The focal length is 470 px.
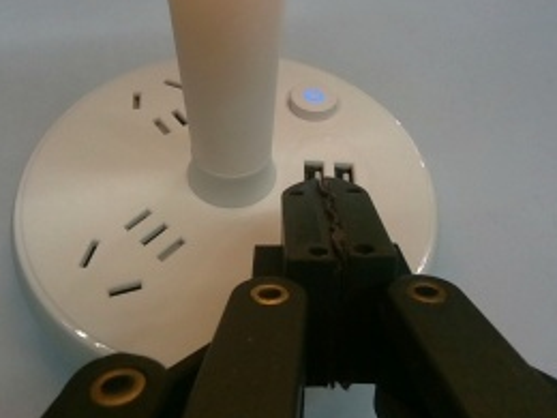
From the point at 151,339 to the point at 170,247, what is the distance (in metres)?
0.024

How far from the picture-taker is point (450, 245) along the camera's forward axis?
0.160 meters

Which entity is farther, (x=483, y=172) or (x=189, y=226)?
(x=483, y=172)

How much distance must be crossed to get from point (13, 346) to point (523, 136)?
0.201m

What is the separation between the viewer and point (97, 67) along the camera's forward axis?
204mm

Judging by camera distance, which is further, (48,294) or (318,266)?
(48,294)

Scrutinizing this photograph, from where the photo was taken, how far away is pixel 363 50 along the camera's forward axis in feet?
0.733

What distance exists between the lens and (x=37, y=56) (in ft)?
0.677

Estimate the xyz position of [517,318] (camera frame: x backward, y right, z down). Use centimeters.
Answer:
(-14.5, 7.4, 3.4)

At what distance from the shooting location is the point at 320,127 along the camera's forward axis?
14.6 cm

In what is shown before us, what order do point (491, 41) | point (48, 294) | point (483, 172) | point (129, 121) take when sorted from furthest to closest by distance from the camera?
point (491, 41), point (483, 172), point (129, 121), point (48, 294)

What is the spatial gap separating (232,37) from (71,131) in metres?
0.078

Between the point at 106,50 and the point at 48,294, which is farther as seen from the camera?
the point at 106,50

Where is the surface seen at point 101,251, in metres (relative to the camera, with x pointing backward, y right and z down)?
(-0.118, -0.045, 0.011)

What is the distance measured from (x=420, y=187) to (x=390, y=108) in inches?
2.92

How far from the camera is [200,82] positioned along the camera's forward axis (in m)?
0.097

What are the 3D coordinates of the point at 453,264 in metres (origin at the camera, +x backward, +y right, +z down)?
(-0.155, 0.058, 0.019)

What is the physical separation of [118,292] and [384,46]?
0.578 feet

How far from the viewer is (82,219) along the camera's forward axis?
12.3 cm

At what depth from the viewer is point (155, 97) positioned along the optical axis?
0.495ft

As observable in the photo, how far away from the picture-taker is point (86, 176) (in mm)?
131

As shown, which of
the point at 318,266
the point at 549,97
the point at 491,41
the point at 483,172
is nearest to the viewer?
the point at 318,266
